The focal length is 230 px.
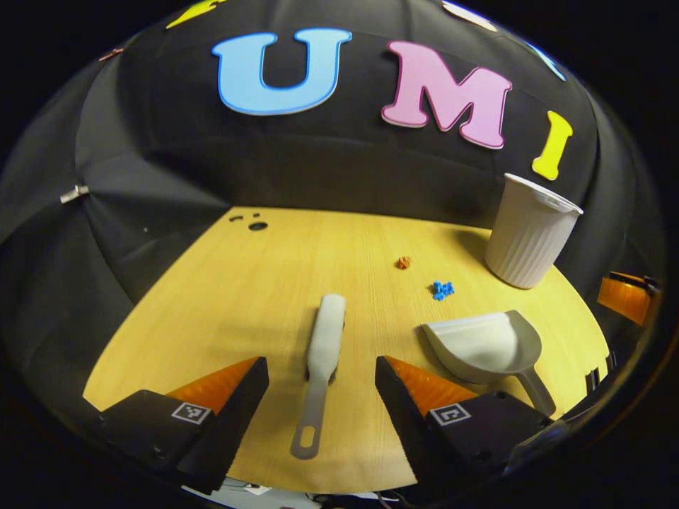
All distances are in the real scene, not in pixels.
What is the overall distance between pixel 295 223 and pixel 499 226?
528mm

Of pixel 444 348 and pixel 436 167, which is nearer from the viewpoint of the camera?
pixel 444 348

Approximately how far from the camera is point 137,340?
219 mm

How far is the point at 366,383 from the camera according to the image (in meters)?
0.238

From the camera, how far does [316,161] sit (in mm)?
531

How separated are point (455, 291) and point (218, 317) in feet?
1.428

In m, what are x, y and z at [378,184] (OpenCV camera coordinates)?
(0.110, -0.216, 0.589)

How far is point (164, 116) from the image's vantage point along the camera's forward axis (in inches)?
13.34

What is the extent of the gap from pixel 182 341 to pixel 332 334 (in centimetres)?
22.1

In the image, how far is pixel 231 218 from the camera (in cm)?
61.0

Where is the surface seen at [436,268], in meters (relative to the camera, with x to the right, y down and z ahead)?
(0.220, 0.034, 0.478)

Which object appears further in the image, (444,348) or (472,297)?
(472,297)

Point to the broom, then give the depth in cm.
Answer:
(326, 332), 24.8 cm

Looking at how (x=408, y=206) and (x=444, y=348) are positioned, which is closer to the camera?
(x=444, y=348)

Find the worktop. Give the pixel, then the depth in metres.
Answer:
(234, 297), 0.345 metres

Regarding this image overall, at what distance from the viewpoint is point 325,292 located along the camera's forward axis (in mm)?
383

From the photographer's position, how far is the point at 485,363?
0.236m

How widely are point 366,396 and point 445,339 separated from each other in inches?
5.70

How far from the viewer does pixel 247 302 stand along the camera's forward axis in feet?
1.112
